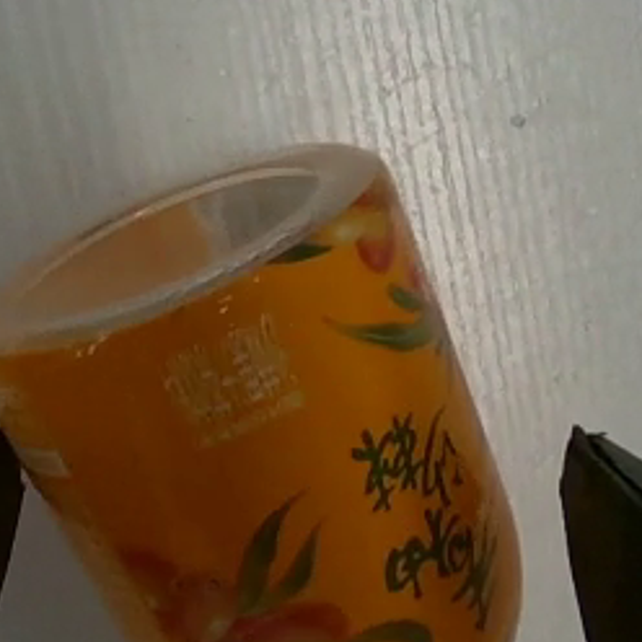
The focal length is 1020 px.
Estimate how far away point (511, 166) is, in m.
0.19
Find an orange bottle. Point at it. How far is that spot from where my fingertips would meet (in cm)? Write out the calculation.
Where the fingertips would meet: at (289, 452), depth ≈ 14.9 cm
Orange bottle: at (223, 387), depth ≈ 11.7 cm
Forward = object depth − fingertip depth = 11.7 − 14.9 = -3.2 cm
Right of the fingertips ≈ -0.6 cm
Down from the fingertips ≈ -1.1 cm
Distance = √(forward² + right² + down²) = √((-3.2)² + (-0.6)² + (-1.1)²) = 3.4 cm
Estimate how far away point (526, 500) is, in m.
0.20
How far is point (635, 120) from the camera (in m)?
0.19
